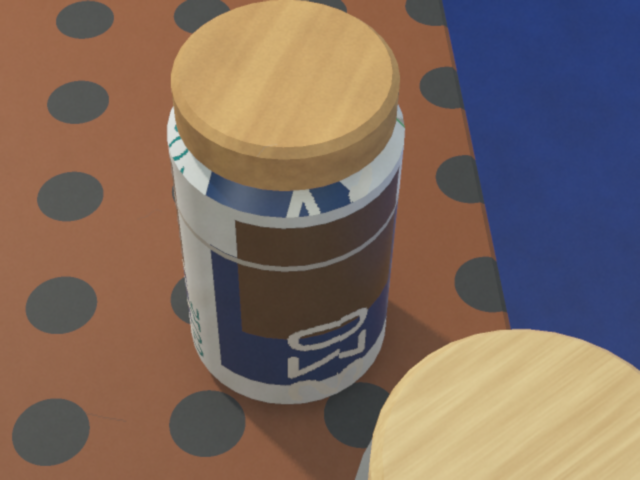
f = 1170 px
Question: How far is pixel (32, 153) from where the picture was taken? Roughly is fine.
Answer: 42 cm

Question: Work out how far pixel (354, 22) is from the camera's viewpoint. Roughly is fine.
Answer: 30 cm

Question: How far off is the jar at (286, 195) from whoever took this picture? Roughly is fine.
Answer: 28 cm

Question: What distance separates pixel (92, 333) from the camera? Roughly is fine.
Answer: 37 cm

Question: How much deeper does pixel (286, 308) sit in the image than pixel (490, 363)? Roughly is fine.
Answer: 10 cm

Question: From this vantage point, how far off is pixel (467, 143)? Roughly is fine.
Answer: 43 cm

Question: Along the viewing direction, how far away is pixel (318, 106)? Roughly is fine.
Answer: 28 cm

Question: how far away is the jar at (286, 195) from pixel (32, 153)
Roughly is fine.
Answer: 17 cm

